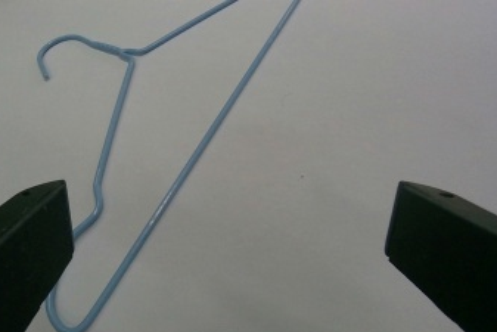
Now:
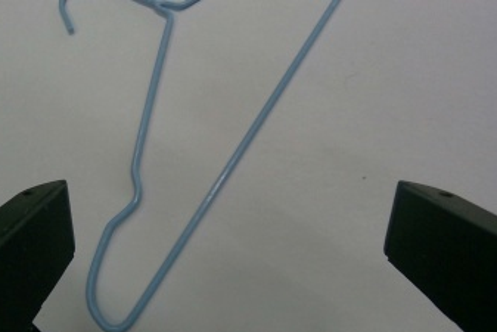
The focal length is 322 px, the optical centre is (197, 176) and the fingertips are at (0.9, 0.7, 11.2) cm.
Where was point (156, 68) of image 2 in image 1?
[119, 101]
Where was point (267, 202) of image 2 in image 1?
[217, 204]
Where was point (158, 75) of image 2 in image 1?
[120, 107]
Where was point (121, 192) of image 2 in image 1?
[83, 206]
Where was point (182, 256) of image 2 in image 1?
[137, 258]
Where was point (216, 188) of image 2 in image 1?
[169, 195]
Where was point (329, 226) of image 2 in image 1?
[273, 220]
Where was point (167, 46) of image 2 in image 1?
[129, 83]
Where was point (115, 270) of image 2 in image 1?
[74, 277]
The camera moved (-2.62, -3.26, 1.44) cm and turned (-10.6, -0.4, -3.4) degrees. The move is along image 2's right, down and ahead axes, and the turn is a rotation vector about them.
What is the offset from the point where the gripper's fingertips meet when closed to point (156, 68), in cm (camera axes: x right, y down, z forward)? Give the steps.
Match in image 1: (119, 101)
Lens distortion: small
With the camera's turn undone = (119, 101) rotated by (10.6, 0.4, 3.4) degrees = (123, 30)
Disparity in y = 30 - 68 = -38 px
Pixels from centre = 30 - 176 = -146 px
Depth = (focal length × move down - pixels from centre × move ahead) / disparity = (322 × (-3.26) - (-146) × 1.44) / (-38) = (-1049.72 - (-210.24)) / (-38) = -839.48 / (-38) = 22.1 cm
Right of the camera = (x - centre x) × depth / focal length = (156 - 197) × 22.1 / 322 = -2.8 cm
Down from the camera = (y - centre y) × depth / focal length = (68 - 176) × 22.1 / 322 = -7.4 cm
From the fingertips = (right, down, depth) - fingertips = (-2.8, -7.4, 22.1) - (0.9, 0.7, 11.2) = (-3.7, -8.1, 10.9) cm
Would closing now pinch that exact spot? no
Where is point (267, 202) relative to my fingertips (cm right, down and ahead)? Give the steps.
Match in image 1: (217, 204)
Lens distortion: small
With the camera's turn undone = (217, 204) rotated by (10.6, 0.4, 3.4) degrees = (219, 145)
Disparity in y = 145 - 202 = -57 px
Pixels from centre = 145 - 176 = -31 px
Depth = (focal length × move down - pixels from centre × move ahead) / disparity = (322 × (-3.26) - (-31) × 1.44) / (-57) = (-1049.72 - (-44.64)) / (-57) = -1005.08 / (-57) = 17.6 cm
Right of the camera = (x - centre x) × depth / focal length = (267 - 197) × 17.6 / 322 = 3.8 cm
Down from the camera = (y - centre y) × depth / focal length = (202 - 176) × 17.6 / 322 = 1.4 cm
From the fingertips = (right, down, depth) - fingertips = (3.8, 1.4, 17.6) - (0.9, 0.7, 11.2) = (2.9, 0.7, 6.4) cm
Would closing now pinch that exact spot? no
